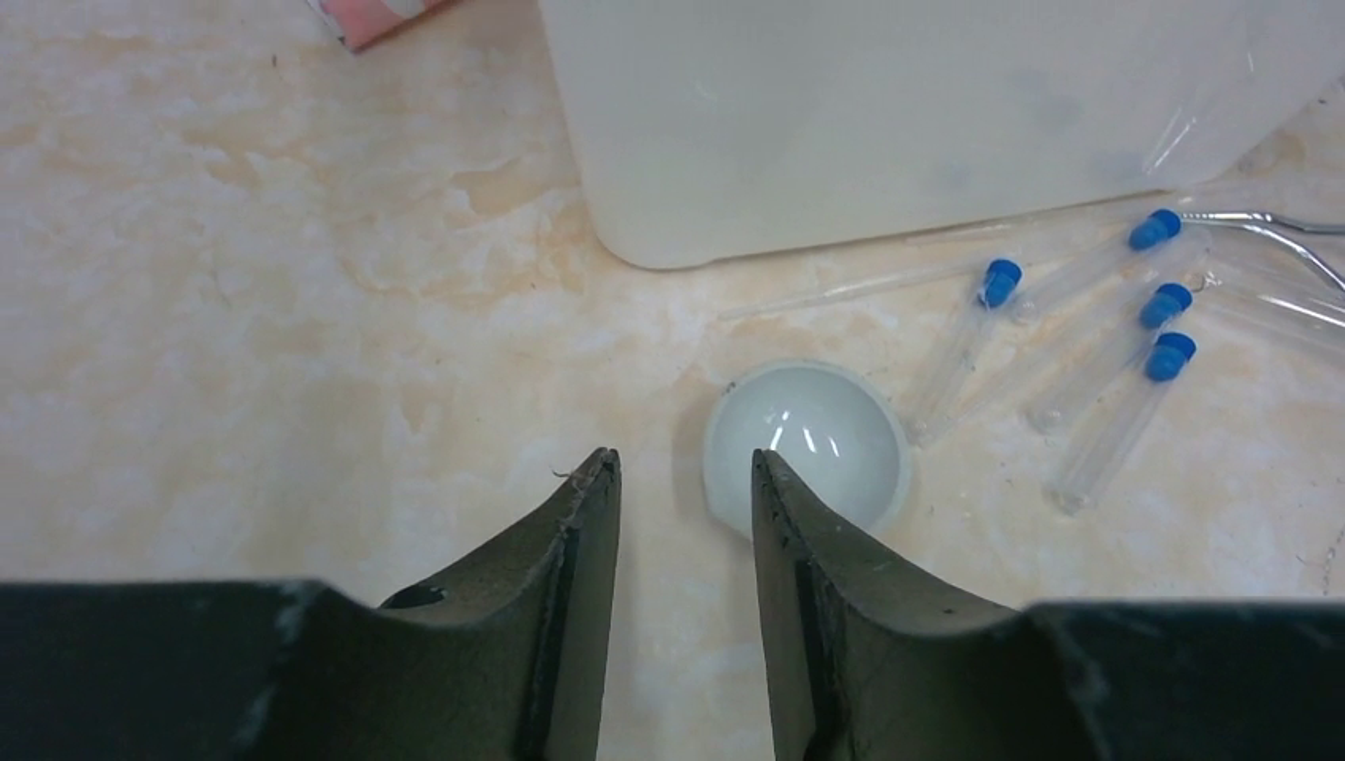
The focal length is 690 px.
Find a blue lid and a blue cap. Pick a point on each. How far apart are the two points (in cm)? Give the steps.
Blue lid: pixel (1174, 347), depth ≈ 24.8 cm
Blue cap: pixel (1160, 229), depth ≈ 27.2 cm
Difference in the image plane ≈ 5.0 cm
Depth difference = 27.2 − 24.8 = 2.4 cm
Distance = √(difference in the image plane² + depth difference²) = √(5.0² + 2.4²) = 5.5 cm
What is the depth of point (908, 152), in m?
0.223
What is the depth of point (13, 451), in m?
0.237
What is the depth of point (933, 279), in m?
0.271
